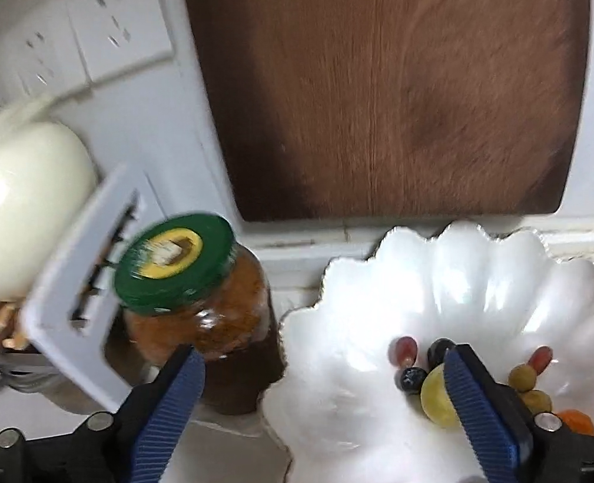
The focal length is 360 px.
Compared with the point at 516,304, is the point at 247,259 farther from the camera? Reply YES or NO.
NO.
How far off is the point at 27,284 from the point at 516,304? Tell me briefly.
Approximately 400 millimeters.
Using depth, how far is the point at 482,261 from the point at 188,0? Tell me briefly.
Close to 309 millimeters.
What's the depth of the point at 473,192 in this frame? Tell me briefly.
About 248 millimeters from the camera.
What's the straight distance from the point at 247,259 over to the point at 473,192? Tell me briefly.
Straight line: 172 millimeters.
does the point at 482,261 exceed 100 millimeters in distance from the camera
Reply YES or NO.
YES.
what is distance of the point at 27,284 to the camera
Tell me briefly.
About 214 millimeters.
